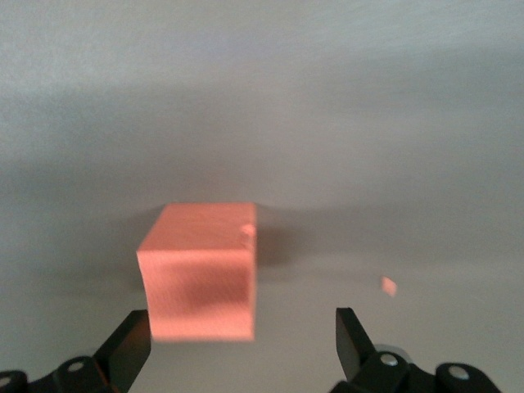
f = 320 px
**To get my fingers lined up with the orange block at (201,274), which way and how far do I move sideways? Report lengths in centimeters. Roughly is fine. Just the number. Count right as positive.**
-2

